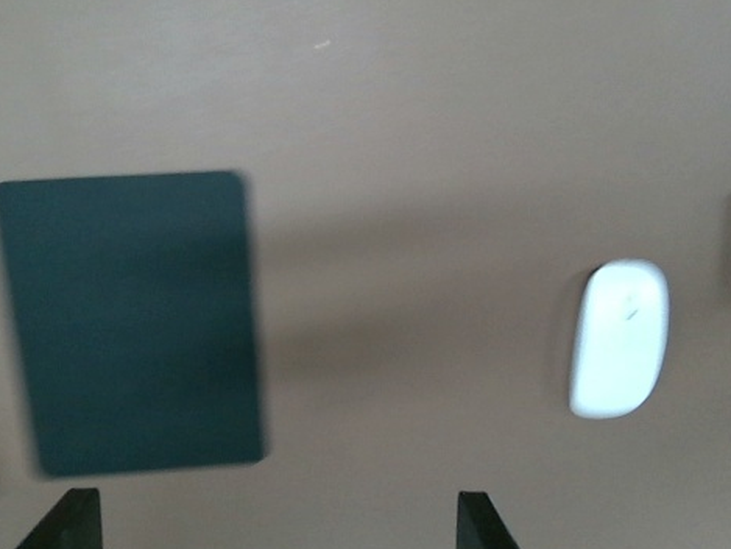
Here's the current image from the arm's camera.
If the mouse were dragged vertically to the bottom of the photo, would the bottom-right quarter contain it?
=> yes
Scanning the image from right to left, would you reach the mouse after or before the gripper?
=> before
